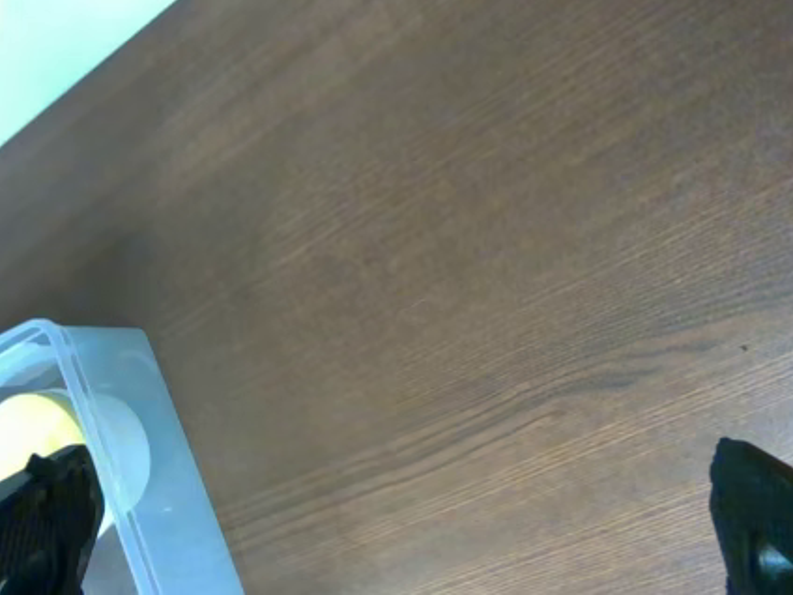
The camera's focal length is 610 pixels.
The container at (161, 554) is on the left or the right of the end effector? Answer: left
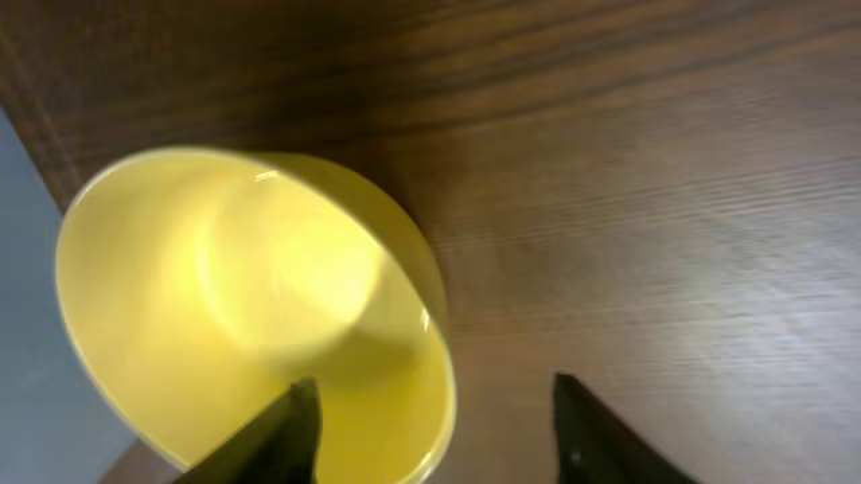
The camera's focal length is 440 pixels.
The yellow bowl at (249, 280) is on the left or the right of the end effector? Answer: left
